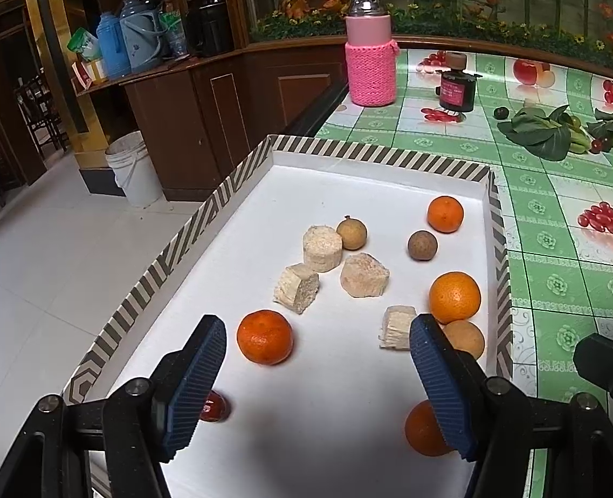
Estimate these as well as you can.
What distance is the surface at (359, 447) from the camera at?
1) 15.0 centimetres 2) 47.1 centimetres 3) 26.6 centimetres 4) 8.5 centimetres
1
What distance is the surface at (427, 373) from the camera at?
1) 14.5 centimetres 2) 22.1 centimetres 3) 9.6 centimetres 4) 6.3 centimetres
3
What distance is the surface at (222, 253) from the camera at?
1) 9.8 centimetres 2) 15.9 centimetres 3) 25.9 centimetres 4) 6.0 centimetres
3
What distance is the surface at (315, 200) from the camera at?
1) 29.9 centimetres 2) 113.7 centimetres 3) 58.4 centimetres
1
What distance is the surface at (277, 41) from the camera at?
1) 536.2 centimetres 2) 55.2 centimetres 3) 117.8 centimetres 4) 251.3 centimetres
3
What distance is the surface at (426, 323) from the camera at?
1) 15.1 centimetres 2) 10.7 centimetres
2
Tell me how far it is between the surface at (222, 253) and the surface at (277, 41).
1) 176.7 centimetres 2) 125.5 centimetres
2
